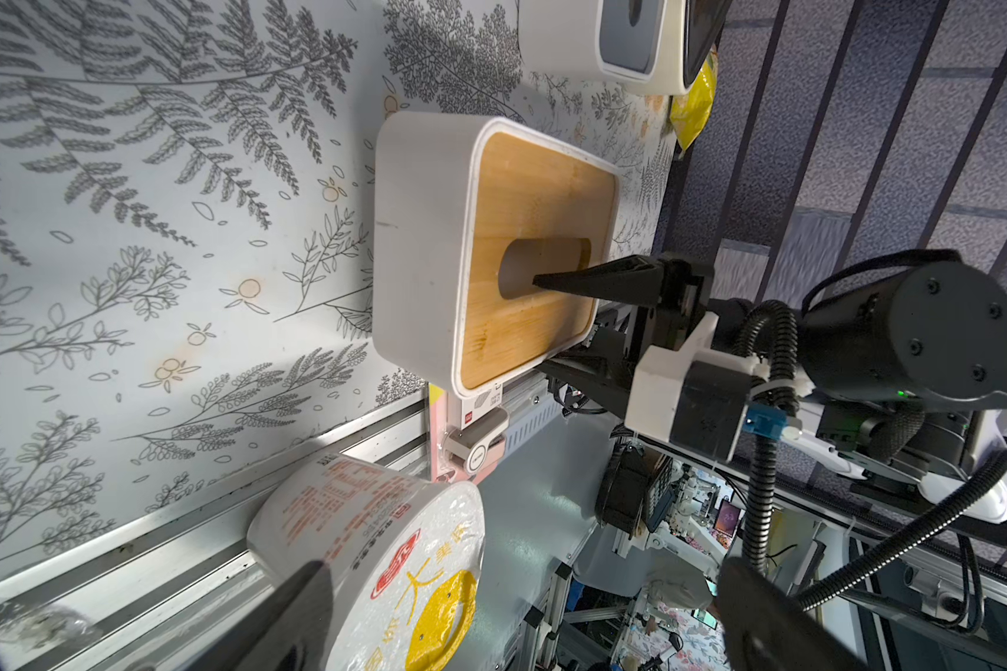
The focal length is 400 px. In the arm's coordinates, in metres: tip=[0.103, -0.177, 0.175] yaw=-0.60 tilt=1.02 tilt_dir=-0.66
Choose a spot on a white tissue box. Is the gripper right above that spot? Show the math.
White tissue box: at (418, 244)
Spot straight below the gripper: (196, 375)
Error right in the picture ≈ 0.079 m
Error up in the picture ≈ 0.041 m
Picture right, in the arm's axes = (cos(yaw), sin(yaw)) = (cos(-0.60), sin(-0.60)) = (0.825, -0.565)
Picture up, in the arm's axes = (-sin(yaw), cos(yaw)) = (0.565, 0.825)
Move = error right × picture right + error up × picture up = 0.079 × (0.825, -0.565) + 0.041 × (0.565, 0.825) = (0.088, -0.011) m
New position = tip + move = (0.103, -0.177) + (0.088, -0.011) = (0.191, -0.188) m
Distance to move = √(0.088² + (-0.011)²) = 0.089 m
Lined up (within 0.02 m)? 0.089 ≥ 0.02, so no
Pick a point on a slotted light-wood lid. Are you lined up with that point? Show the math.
Slotted light-wood lid: at (536, 184)
Spot straight below the gripper: (196, 375)
Error right in the picture ≈ 0.136 m
Error up in the picture ≈ 0.059 m
Picture right, in the arm's axes = (cos(yaw), sin(yaw)) = (cos(-0.60), sin(-0.60)) = (0.825, -0.565)
Picture up, in the arm's axes = (-sin(yaw), cos(yaw)) = (0.565, 0.825)
Move = error right × picture right + error up × picture up = 0.136 × (0.825, -0.565) + 0.059 × (0.565, 0.825) = (0.146, -0.028) m
New position = tip + move = (0.103, -0.177) + (0.146, -0.028) = (0.249, -0.205) m
Distance to move = √(0.146² + (-0.028)²) = 0.149 m
Lined up (within 0.02 m)? 0.149 ≥ 0.02, so no
